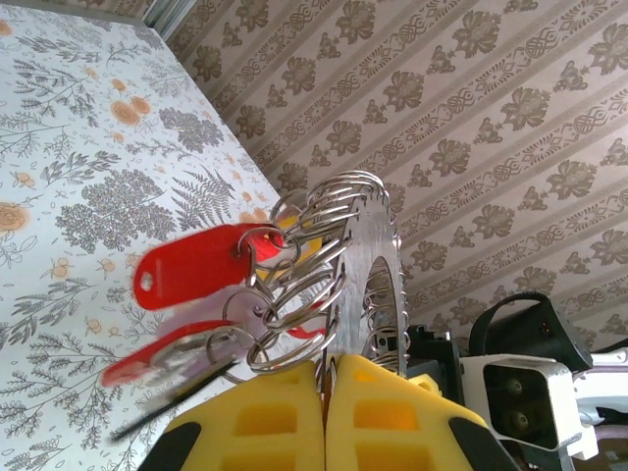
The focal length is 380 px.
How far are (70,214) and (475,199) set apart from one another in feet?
2.024

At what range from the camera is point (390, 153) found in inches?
27.70

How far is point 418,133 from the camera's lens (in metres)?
0.676

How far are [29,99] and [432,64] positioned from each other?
570 mm

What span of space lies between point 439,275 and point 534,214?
20.3 centimetres

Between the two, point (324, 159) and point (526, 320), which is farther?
point (324, 159)

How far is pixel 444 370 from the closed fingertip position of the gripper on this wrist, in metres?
0.183

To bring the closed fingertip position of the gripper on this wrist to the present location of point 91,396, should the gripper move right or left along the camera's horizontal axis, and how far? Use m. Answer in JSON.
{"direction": "left", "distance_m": 0.200}

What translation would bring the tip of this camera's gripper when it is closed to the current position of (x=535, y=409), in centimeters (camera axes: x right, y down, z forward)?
(11.8, 6.1, 11.3)

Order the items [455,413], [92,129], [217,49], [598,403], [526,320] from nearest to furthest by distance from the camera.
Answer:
[455,413] < [526,320] < [598,403] < [92,129] < [217,49]

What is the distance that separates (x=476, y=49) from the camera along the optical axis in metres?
0.602

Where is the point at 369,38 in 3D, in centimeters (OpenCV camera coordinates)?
(8.9, -33.6, 64.6)

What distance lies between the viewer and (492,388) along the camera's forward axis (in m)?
0.230

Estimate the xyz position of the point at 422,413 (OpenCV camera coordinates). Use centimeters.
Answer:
(1.8, 3.0, 6.5)

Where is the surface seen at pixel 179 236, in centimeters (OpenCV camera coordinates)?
(-18.1, 0.1, 50.0)

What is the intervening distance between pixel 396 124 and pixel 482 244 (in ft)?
0.897

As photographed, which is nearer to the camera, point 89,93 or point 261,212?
point 89,93

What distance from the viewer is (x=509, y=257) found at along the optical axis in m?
0.702

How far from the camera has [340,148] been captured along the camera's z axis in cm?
73.1

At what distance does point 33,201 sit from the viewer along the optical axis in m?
0.379

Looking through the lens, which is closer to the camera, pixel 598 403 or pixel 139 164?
pixel 598 403

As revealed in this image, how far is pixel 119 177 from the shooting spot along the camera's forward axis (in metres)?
0.475

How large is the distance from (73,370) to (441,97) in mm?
633

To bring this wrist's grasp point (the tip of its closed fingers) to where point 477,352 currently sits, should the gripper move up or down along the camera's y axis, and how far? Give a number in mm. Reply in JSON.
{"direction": "down", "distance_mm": 59}

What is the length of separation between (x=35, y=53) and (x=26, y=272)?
0.305m

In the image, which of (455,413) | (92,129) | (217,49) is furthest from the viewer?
(217,49)

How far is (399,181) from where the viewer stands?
28.17 inches
